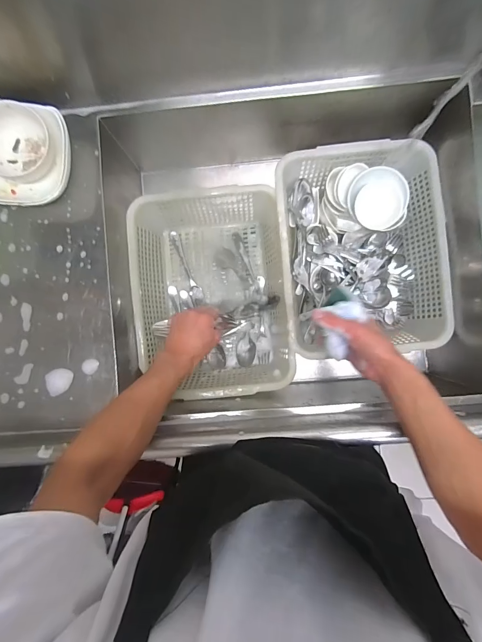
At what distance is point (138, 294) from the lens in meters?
0.64

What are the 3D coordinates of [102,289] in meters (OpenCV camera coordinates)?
(-0.227, -0.052, 0.537)

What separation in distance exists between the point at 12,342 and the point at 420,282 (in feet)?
2.51

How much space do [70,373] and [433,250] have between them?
696 millimetres

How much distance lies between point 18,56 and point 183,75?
0.45 meters

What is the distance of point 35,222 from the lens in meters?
0.55

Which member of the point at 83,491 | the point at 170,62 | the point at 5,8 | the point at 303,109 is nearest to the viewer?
the point at 83,491

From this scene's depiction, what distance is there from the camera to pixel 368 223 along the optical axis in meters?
0.64

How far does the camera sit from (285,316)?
0.63 meters

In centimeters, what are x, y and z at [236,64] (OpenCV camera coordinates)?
(-1.1, -66.8, 85.3)

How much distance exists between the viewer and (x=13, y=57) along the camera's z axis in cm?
50.5

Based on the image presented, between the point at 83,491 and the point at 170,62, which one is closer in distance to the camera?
the point at 83,491

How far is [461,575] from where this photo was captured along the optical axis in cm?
24.1

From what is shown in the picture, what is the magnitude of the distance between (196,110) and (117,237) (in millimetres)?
327

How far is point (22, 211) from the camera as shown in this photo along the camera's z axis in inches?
21.62

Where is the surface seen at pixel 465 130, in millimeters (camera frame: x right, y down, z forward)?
(374, -319, 548)

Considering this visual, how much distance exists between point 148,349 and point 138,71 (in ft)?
2.22

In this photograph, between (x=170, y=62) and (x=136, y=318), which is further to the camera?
(x=170, y=62)

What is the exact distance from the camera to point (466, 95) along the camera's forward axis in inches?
20.69

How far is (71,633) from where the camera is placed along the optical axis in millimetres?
187

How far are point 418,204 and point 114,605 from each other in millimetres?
742

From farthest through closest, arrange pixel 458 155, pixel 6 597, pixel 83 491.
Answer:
pixel 458 155, pixel 83 491, pixel 6 597

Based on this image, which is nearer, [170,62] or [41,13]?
[41,13]
